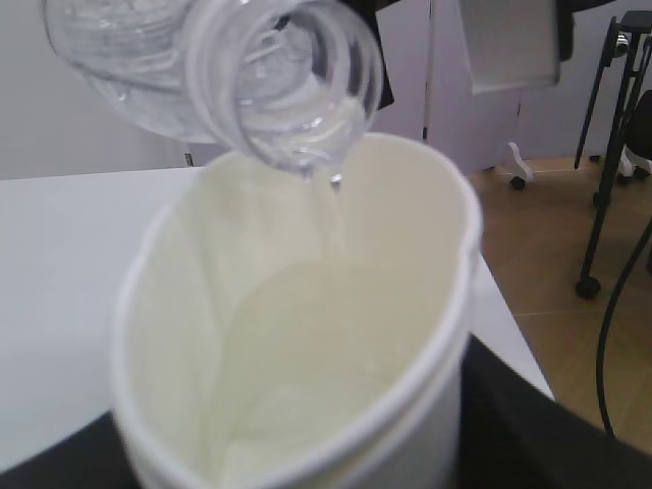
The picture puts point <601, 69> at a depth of 119.4 cm.
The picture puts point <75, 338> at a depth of 32.2 cm.
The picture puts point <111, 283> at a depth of 36.8 cm.
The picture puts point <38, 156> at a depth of 83.3 cm.
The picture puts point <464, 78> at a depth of 164.5 cm.
